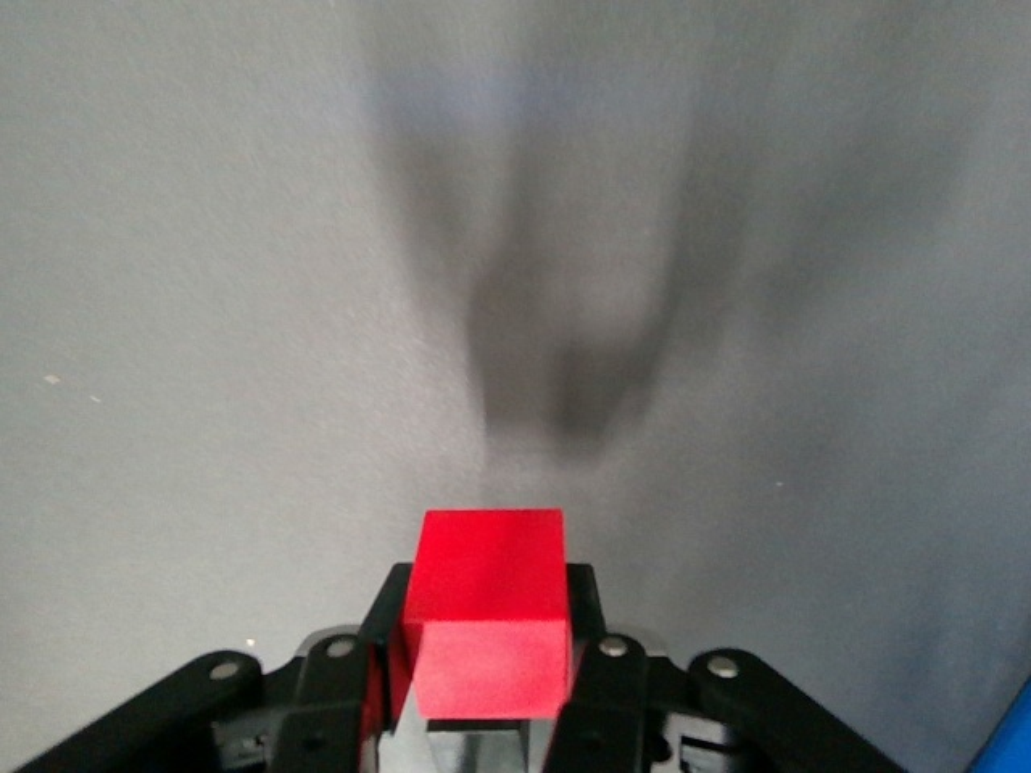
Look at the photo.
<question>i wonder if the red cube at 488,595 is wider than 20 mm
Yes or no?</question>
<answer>Yes</answer>
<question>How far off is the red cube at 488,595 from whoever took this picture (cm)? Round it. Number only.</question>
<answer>13</answer>
